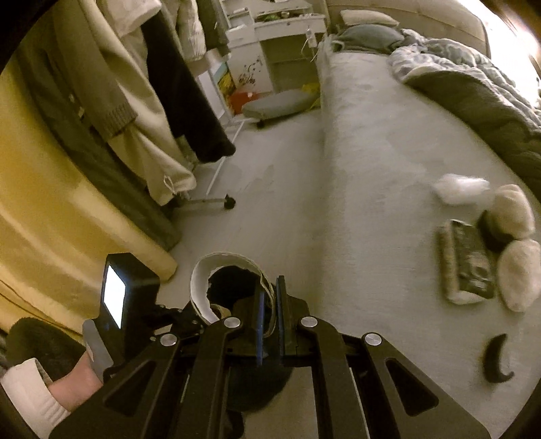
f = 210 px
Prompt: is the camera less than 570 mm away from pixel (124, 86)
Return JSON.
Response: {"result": true}

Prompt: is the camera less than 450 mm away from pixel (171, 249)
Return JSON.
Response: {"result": false}

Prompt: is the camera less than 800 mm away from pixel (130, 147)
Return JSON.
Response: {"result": true}

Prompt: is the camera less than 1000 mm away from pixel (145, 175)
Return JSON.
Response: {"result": true}

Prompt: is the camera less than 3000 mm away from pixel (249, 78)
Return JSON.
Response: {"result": true}

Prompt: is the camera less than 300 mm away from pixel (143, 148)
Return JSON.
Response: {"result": false}

